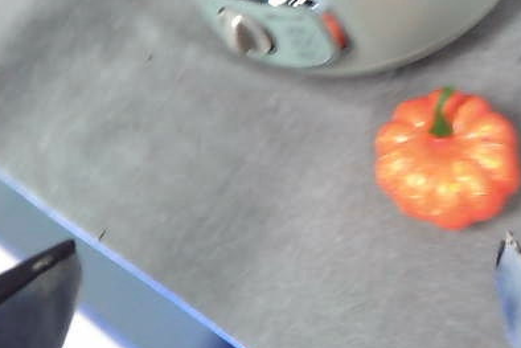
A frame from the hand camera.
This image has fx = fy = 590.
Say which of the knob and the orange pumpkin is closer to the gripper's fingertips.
The orange pumpkin.
